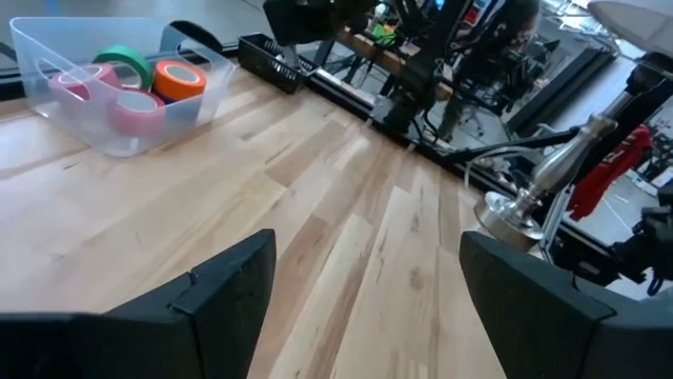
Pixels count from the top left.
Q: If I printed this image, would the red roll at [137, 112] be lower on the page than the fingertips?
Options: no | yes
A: no
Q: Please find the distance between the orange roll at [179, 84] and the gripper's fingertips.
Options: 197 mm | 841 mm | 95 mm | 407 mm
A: 407 mm
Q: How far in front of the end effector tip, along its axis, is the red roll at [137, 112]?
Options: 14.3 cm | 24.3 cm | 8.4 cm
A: 24.3 cm
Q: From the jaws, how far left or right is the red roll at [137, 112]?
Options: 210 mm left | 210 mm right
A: 210 mm left
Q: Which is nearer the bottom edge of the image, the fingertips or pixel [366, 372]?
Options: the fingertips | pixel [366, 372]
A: pixel [366, 372]
